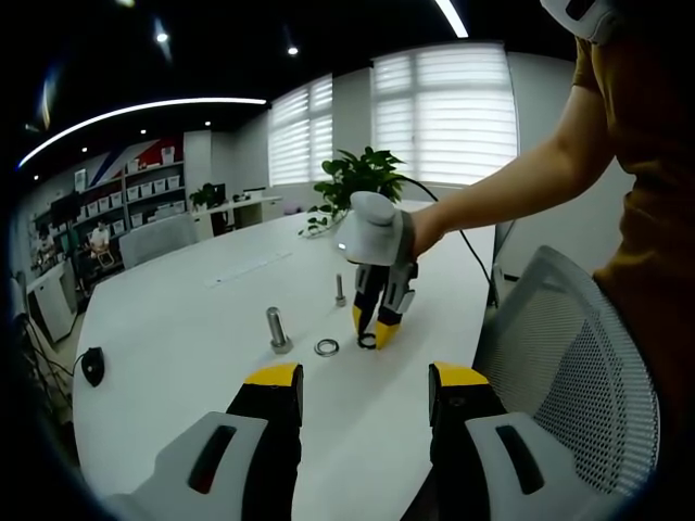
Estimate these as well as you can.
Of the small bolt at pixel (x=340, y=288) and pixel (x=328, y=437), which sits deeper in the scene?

small bolt at pixel (x=340, y=288)

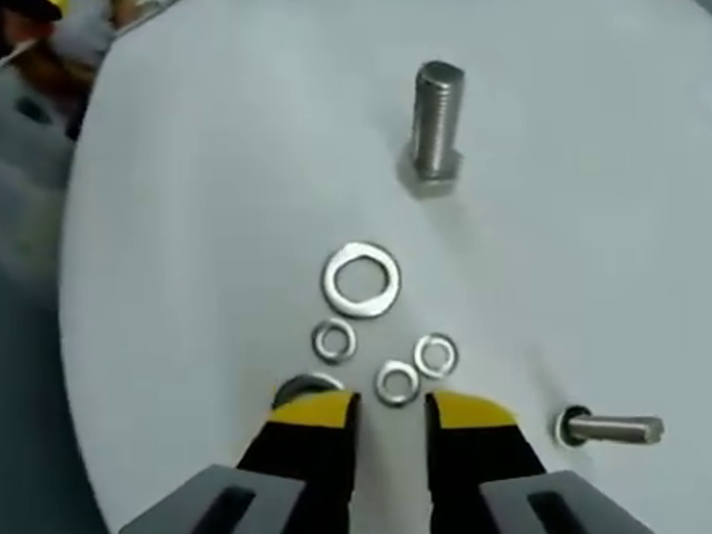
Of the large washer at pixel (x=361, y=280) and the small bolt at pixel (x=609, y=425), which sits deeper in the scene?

large washer

